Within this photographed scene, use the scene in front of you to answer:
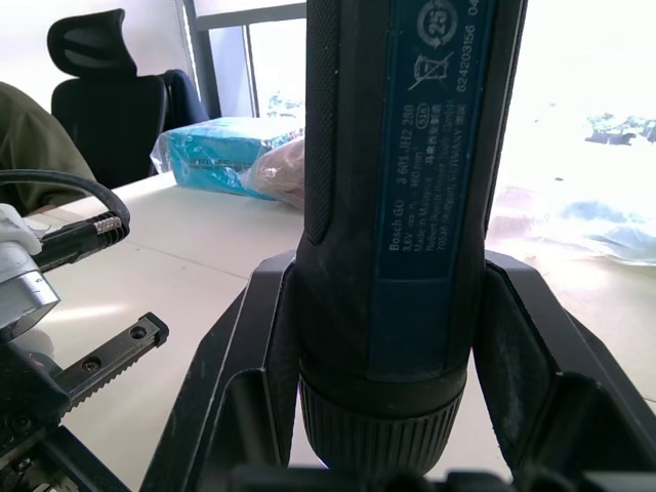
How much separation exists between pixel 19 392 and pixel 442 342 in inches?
5.61

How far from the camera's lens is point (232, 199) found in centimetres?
53.9

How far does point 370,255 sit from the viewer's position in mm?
68

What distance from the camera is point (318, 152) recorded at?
67 mm

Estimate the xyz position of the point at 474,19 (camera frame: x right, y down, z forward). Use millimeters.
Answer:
(21, -33, 58)

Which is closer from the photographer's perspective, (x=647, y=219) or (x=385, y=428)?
(x=385, y=428)

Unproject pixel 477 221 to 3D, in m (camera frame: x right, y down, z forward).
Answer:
(0.025, -0.004, 0.067)

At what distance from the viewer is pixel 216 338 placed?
65mm

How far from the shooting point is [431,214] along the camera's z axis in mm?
65

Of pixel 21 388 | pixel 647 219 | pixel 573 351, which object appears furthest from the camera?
pixel 647 219

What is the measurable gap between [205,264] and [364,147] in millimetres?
358

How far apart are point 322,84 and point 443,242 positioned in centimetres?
3.2

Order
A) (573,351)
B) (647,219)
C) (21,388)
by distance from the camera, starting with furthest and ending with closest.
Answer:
(647,219), (21,388), (573,351)

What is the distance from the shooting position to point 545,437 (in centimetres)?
6.1

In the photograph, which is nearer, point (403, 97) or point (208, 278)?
point (403, 97)

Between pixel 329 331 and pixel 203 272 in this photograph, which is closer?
pixel 329 331

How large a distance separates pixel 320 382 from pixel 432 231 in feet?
0.13

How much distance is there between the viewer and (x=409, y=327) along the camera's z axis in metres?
0.07

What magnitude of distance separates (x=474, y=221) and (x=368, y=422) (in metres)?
0.04

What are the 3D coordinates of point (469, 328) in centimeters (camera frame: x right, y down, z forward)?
(2.7, 1.6, 7.7)

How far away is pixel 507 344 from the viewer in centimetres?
6.8

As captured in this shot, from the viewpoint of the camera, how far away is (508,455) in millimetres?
69

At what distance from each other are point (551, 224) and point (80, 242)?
1.282 feet
